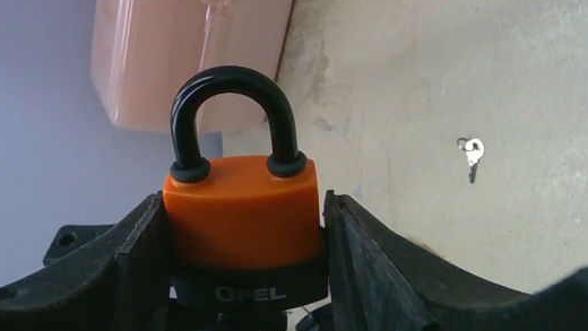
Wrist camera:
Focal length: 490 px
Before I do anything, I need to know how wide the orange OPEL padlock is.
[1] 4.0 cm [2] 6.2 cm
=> 1
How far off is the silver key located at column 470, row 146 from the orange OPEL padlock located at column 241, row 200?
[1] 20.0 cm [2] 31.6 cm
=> 2
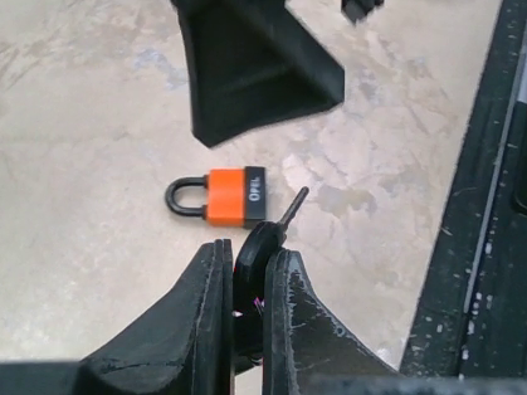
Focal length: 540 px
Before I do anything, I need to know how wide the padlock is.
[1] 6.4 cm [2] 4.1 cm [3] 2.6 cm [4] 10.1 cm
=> 2
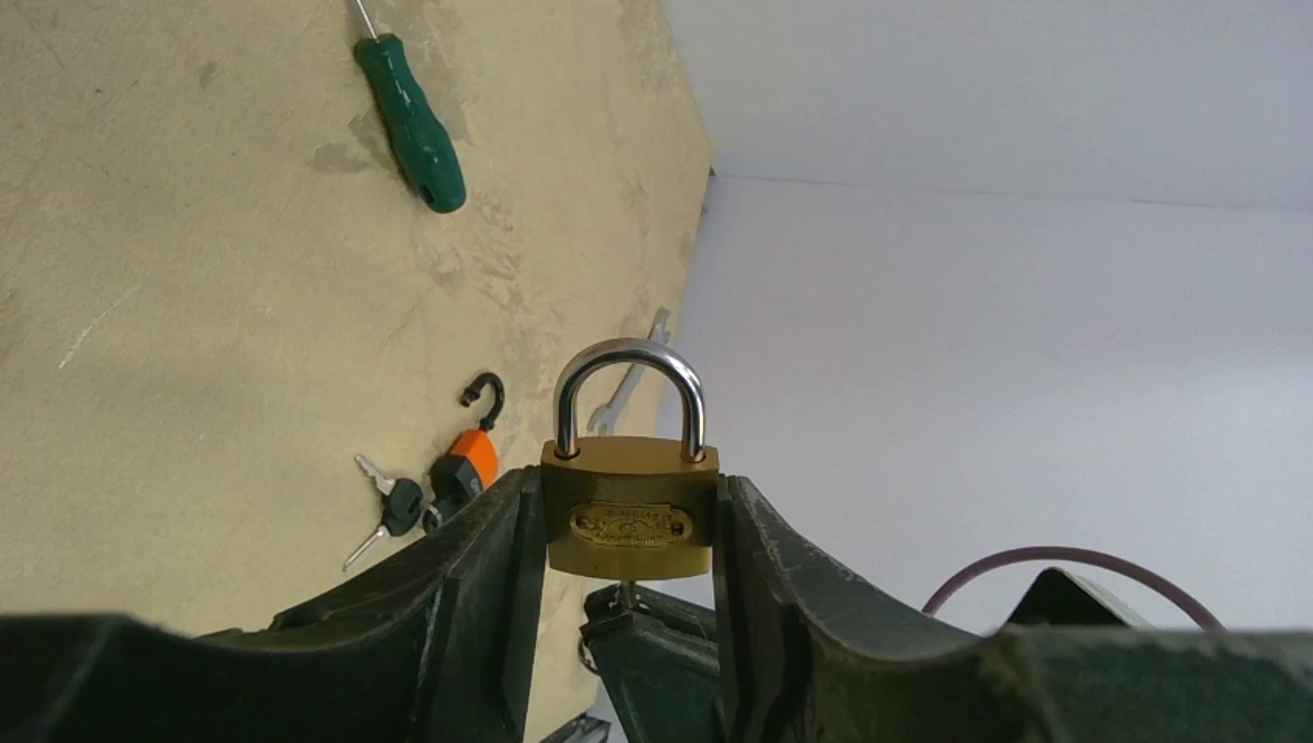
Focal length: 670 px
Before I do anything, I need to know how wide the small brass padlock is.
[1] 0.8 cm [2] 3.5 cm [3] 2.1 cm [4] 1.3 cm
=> 2
